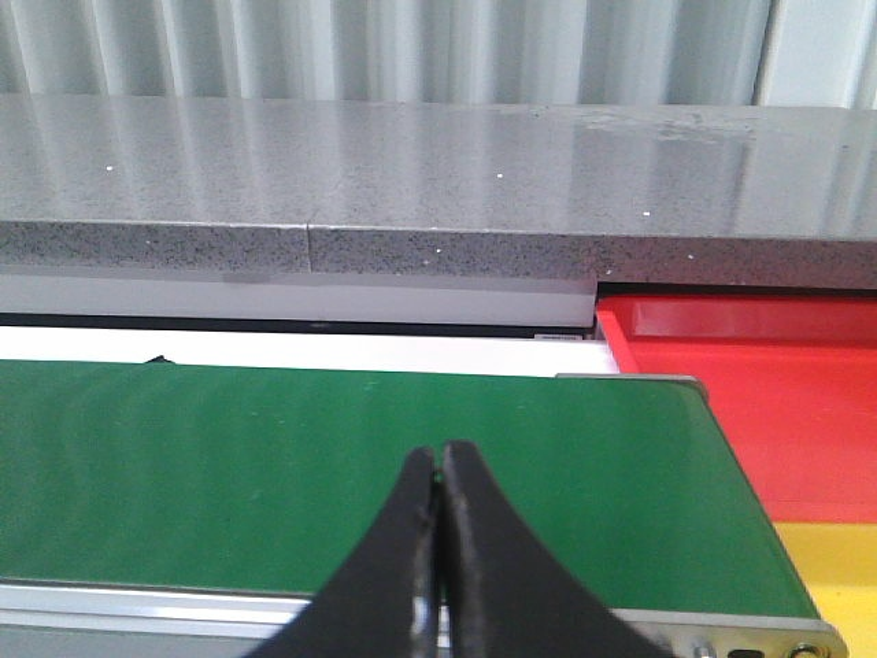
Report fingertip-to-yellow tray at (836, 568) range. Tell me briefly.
My estimate: 28.9 cm.
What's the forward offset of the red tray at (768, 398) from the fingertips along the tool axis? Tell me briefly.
Still 32.4 cm.
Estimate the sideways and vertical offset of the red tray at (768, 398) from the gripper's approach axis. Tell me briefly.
The gripper should go 22.5 cm right and 14.9 cm down.
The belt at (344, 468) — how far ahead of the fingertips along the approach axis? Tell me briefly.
15.3 cm along the approach axis.
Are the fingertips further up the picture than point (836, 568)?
Yes.
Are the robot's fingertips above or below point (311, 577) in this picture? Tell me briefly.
The robot's fingertips appear above point (311, 577) in the picture.
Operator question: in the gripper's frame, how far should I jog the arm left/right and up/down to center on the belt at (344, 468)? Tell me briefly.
Move 4.3 cm left and 9.5 cm down.
